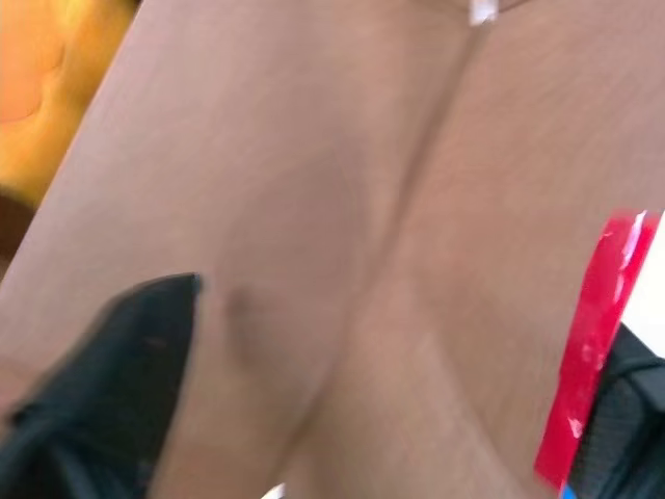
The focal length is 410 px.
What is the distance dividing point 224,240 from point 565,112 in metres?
0.092

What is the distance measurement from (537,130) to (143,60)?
10.2 cm

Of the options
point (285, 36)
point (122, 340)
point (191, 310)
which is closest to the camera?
point (122, 340)

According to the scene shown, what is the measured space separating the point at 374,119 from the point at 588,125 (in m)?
0.059

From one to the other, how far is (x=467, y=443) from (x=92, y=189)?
0.104m

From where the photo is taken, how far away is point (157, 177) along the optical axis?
4.14 inches

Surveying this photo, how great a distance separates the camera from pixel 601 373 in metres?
0.064

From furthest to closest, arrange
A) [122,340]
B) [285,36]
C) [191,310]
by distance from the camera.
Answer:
[285,36]
[191,310]
[122,340]

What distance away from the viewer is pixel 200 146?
0.108 meters

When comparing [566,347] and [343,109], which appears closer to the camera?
[566,347]

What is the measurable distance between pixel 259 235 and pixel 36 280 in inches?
2.14

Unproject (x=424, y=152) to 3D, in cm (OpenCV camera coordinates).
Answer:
(3.2, -3.1, 13.3)

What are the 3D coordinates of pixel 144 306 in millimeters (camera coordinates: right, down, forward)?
(-32, 11, 74)

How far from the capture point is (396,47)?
0.132 metres

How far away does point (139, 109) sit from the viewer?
0.339 ft

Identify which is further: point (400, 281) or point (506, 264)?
point (400, 281)

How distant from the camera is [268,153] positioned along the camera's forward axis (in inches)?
4.51

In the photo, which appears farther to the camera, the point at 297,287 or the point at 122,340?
the point at 297,287

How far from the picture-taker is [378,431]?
103 millimetres

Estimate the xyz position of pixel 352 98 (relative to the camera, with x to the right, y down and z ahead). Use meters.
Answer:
(0.009, -0.045, 0.126)

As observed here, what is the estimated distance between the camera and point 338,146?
12.4 cm

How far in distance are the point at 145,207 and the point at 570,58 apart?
0.117 meters

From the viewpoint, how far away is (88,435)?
0.056 meters
